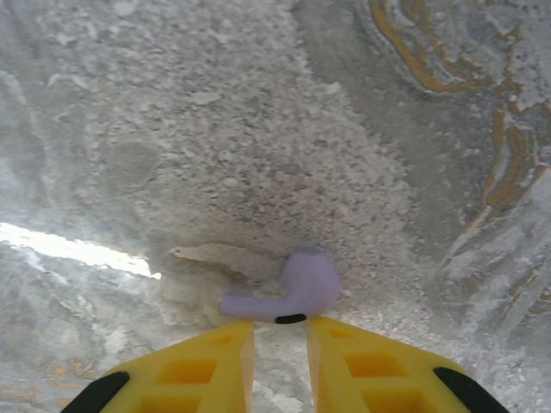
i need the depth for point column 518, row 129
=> Roughly 90 millimeters from the viewpoint.
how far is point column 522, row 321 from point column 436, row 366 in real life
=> It's about 77 millimeters.
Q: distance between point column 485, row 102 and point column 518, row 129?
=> Around 14 millimeters, point to point.
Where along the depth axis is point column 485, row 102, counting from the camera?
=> I'd say 86 millimeters.
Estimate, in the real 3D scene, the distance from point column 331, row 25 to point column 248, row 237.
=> Around 54 millimeters, point to point.
